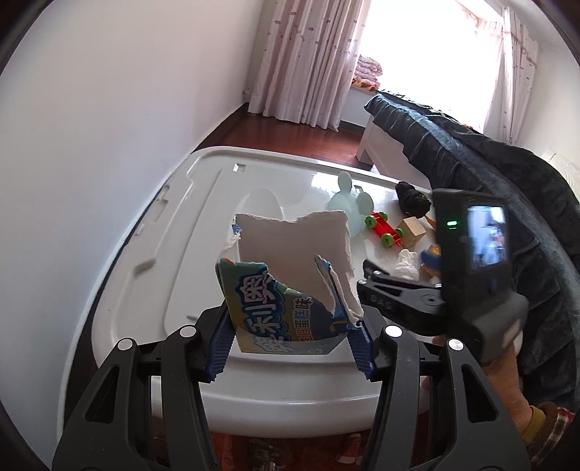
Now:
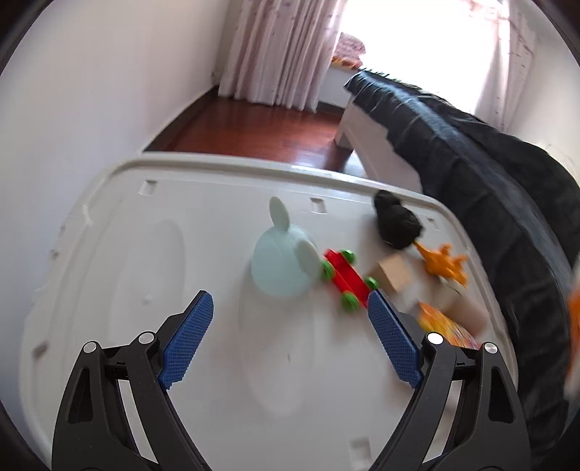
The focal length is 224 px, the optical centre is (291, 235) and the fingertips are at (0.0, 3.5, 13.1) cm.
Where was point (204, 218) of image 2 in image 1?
[287, 189]
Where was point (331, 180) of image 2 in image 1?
[365, 176]
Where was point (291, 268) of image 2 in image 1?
[353, 211]
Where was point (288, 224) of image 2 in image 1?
[351, 186]
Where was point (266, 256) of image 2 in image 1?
[338, 205]
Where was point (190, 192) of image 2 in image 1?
[272, 174]
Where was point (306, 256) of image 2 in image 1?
[365, 203]
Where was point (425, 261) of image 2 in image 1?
[433, 229]
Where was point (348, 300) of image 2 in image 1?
[387, 238]
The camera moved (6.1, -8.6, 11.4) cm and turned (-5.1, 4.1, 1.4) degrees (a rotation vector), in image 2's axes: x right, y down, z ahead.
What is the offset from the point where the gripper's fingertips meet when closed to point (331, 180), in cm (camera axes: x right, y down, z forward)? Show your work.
Same point in image 1: (365, 176)
Lens distortion: too large to triangulate
Depth ≈ 32.9 cm
Right of the camera ≈ 6.0 cm
Down from the camera ≈ -8.3 cm
Offset = (right, down, depth) - fingertips = (6.0, -8.3, 32.9) - (0.0, 3.5, 13.1) = (6.0, -11.8, 19.8) cm
Is that point where the fingertips would close? no
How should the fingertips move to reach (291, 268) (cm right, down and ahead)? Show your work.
Same point in image 1: (353, 211)
Lens distortion: small
With the camera's turn undone = (353, 211) rotated by (5.1, -4.1, -1.4) degrees = (336, 190)
Disparity in y = 190 - 268 = -78 px
Pixels from centre = 190 - 235 = -45 px
Depth = (focal length · move down - pixels from centre · move ahead) / disparity = (224 · (-8.6) - (-45) · 11.4) / (-78) = (-1926.4 - (-513)) / (-78) = -1413.4 / (-78) = 18.1 cm
Right of the camera = (x - centre x) · depth / focal length = (291 - 291) · 18.1 / 224 = 0.0 cm
Down from the camera = (y - centre y) · depth / focal length = (268 - 235) · 18.1 / 224 = 2.7 cm
Offset = (right, down, depth) - fingertips = (0.0, 2.7, 18.1) - (0.0, 3.5, 13.1) = (0.0, -0.8, 5.0) cm
Is that point where the fingertips would close? no
